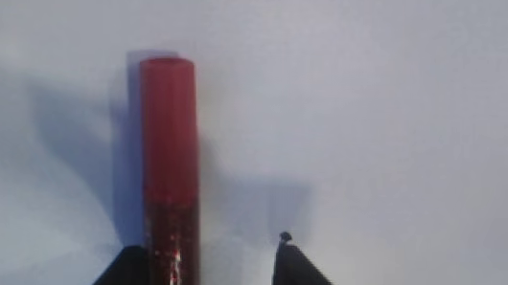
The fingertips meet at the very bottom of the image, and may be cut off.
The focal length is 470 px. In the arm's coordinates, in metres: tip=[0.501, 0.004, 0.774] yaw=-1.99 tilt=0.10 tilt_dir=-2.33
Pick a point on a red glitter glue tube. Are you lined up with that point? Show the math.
Red glitter glue tube: at (168, 76)
Spot straight below the gripper: (207, 256)
Error right in the image ≈ -0.010 m
Error up in the image ≈ 0.052 m
Image right, in the arm's axes = (cos(yaw), sin(yaw)) = (cos(-1.99), sin(-1.99)) = (-0.407, -0.913)
Image up, in the arm's axes = (-sin(yaw), cos(yaw)) = (0.913, -0.407)
Move = error right × image right + error up × image up = -0.010 × (-0.407, -0.913) + 0.052 × (0.913, -0.407) = (0.052, -0.012) m
New position = tip + move = (0.501, 0.004) + (0.052, -0.012) = (0.553, -0.008) m
Distance to move = √(0.052² + (-0.012)²) = 0.053 m
Lined up (within 0.02 m)? 0.053 ≥ 0.02, so no
